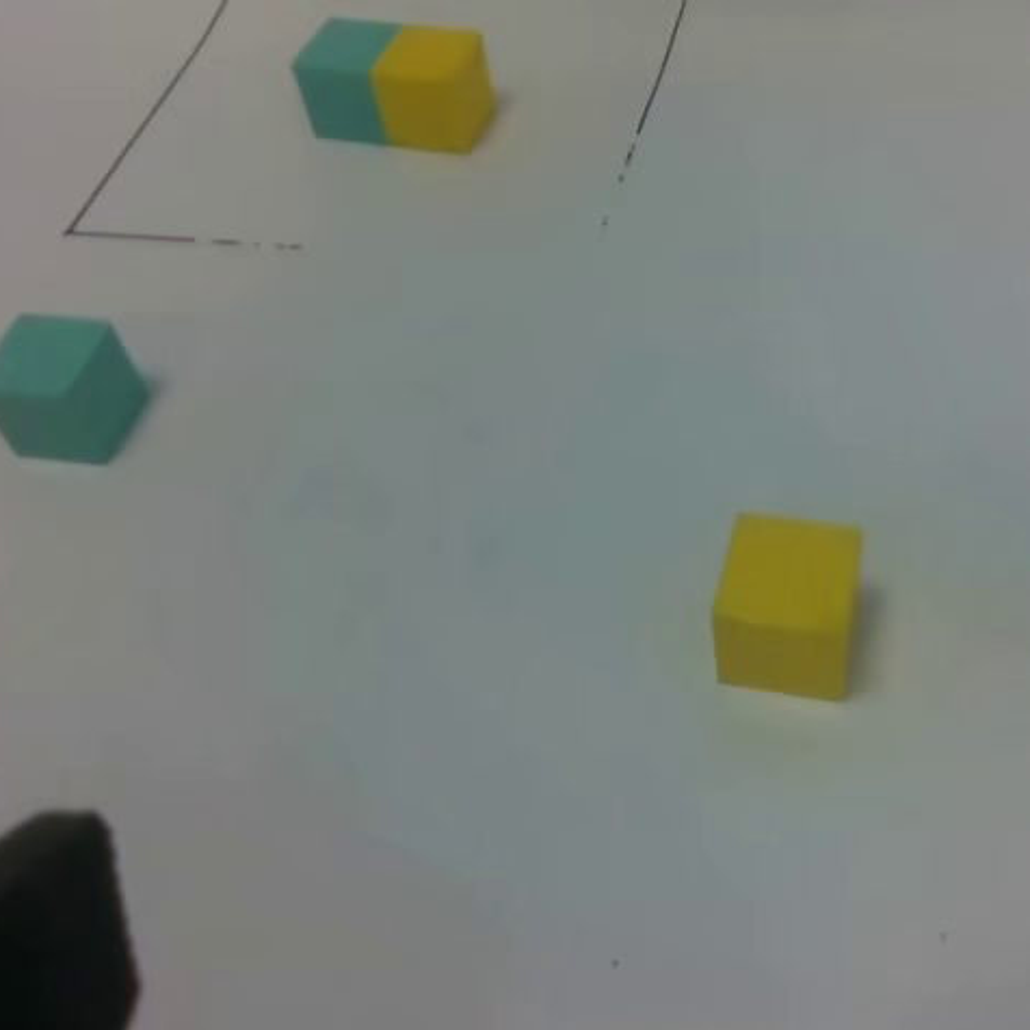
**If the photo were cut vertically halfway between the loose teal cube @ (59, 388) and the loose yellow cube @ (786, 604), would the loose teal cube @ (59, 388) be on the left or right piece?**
left

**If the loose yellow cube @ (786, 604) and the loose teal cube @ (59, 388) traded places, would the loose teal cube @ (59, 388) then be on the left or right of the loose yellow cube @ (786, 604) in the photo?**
right

